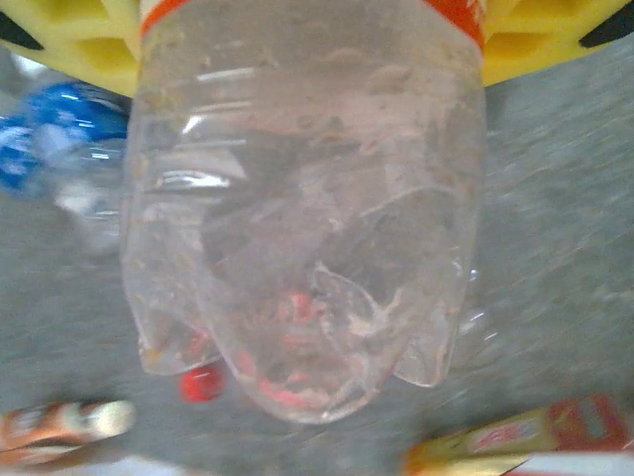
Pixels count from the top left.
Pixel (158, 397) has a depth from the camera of 39 centimeters.
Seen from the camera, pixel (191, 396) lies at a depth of 31 centimeters.
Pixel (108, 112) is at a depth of 29 centimeters.
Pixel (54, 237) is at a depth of 39 centimeters.
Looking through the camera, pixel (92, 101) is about 28 centimeters away.
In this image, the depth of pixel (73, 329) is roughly 41 centimeters.
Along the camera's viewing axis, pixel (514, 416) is 25 centimeters out.
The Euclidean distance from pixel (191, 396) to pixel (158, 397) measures 11 centimeters.
